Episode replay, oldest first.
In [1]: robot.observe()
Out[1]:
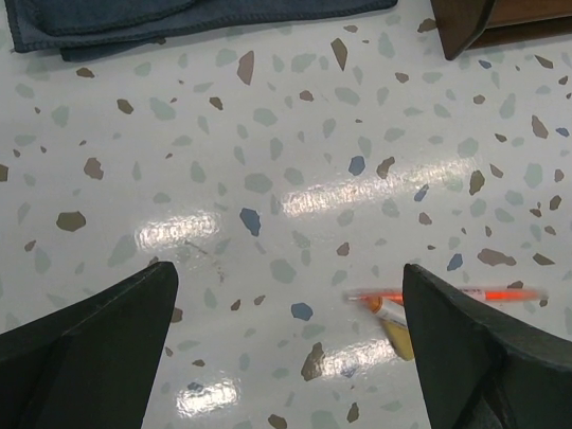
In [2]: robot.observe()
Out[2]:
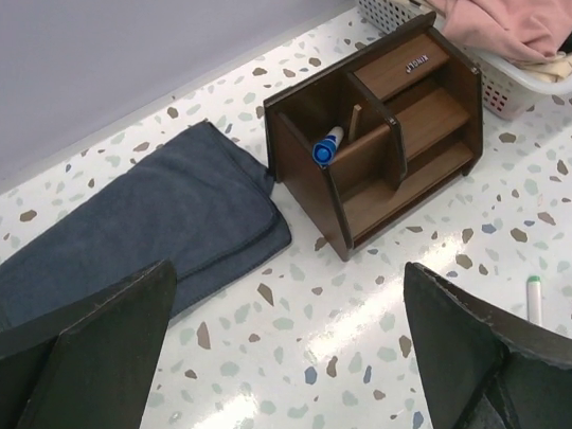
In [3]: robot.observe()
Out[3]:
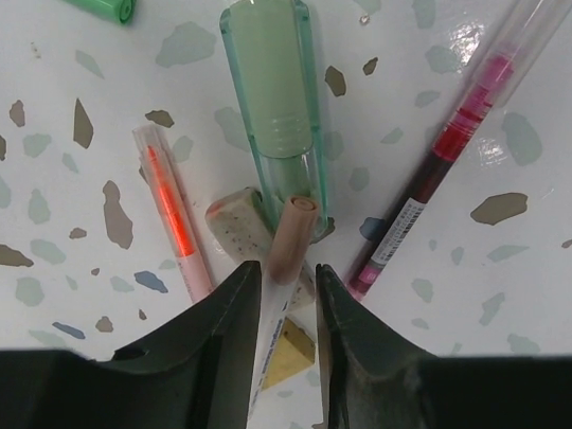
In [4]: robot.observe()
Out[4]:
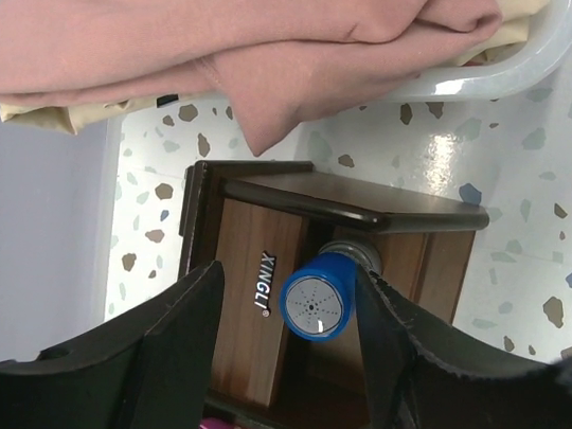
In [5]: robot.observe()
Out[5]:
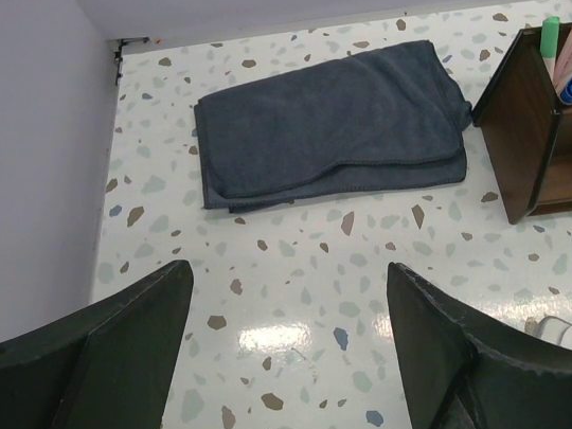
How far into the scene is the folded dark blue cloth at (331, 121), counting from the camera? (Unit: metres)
0.472 m

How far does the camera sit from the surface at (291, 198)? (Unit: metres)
0.444 m

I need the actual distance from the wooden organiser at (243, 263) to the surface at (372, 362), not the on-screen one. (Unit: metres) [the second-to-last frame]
0.087 m

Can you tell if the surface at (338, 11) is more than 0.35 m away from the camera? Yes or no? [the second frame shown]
yes

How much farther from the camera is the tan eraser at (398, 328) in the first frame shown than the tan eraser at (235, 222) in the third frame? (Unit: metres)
0.129 m

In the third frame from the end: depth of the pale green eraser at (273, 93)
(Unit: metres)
0.128 m

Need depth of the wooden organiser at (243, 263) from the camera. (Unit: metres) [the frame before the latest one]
0.185 m

